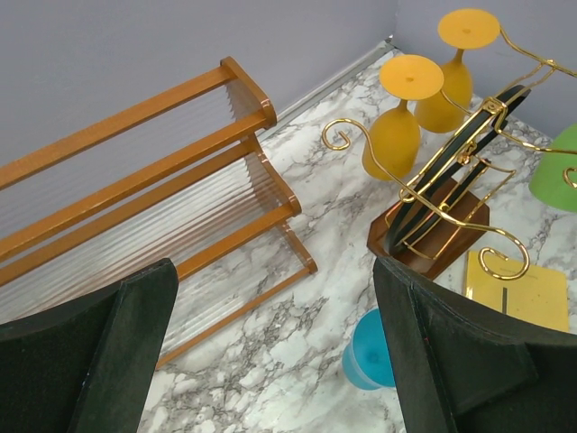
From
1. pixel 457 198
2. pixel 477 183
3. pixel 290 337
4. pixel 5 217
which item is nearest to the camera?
pixel 5 217

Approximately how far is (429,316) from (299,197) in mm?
579

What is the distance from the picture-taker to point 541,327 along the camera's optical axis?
0.252 feet

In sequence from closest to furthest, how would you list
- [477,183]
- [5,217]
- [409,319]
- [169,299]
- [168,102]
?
[409,319]
[169,299]
[168,102]
[5,217]
[477,183]

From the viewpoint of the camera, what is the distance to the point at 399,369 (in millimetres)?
117

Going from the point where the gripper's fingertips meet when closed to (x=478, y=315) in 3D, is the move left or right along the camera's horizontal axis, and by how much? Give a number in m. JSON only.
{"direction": "right", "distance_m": 0.052}

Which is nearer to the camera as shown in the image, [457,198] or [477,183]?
[457,198]

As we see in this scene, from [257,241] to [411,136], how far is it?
308 millimetres

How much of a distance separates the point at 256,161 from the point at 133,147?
0.21m

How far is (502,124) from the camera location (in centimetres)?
43.6

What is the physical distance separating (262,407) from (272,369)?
0.172 ft

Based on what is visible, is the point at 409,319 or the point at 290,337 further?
the point at 290,337

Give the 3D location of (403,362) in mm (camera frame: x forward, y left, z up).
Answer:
(114, -36, -46)

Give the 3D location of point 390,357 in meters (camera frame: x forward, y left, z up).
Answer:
(0.128, -0.036, -0.050)

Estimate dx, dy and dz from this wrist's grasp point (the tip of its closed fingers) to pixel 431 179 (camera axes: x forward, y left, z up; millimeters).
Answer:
(221, -154, 63)

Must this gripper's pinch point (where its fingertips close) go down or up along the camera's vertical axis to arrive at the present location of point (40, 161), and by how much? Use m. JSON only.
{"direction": "up", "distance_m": 0.080}

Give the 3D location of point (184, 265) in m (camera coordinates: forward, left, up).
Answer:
(0.443, 0.135, -0.056)

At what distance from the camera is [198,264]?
1.453 ft

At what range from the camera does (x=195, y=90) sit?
0.40 meters

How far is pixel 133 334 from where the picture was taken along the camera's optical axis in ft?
0.35

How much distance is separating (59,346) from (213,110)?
1.965ft

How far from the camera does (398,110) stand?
46.5 cm

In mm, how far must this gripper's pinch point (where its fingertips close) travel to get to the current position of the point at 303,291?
442

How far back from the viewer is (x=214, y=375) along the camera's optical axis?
52.5cm

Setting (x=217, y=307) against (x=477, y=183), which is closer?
(x=217, y=307)

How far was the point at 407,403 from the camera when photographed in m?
0.11

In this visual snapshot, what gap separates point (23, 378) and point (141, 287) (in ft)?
0.17
